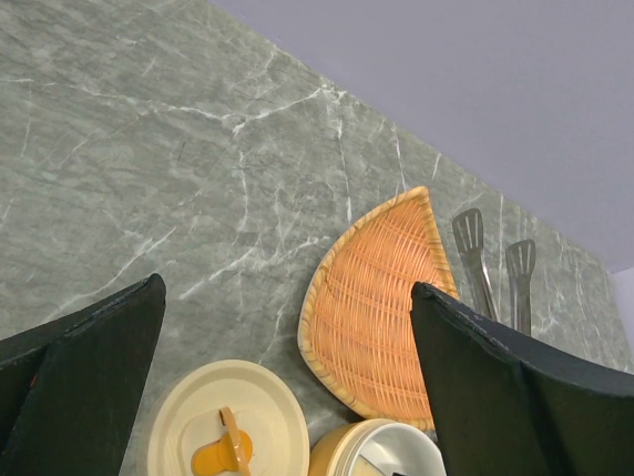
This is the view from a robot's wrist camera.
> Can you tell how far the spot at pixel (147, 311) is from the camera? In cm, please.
I'd say 13.4 cm.
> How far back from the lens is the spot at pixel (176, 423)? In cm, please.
About 26.7 cm from the camera.
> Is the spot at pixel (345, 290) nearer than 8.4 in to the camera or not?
No
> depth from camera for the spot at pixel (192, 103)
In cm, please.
About 39.8 cm from the camera.
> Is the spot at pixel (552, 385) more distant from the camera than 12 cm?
No
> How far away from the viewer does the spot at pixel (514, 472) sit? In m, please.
Approximately 0.078 m.
